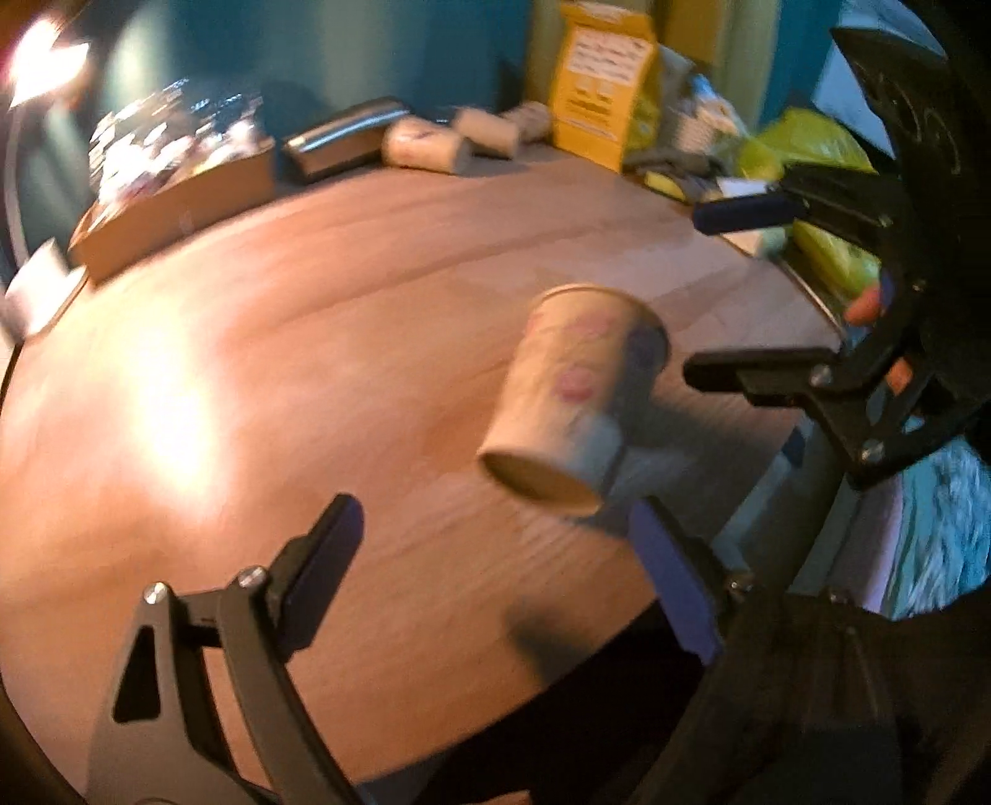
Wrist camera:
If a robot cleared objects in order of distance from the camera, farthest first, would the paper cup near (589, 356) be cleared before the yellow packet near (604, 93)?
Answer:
no
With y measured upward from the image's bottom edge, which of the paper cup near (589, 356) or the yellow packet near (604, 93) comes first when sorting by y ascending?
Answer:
the paper cup
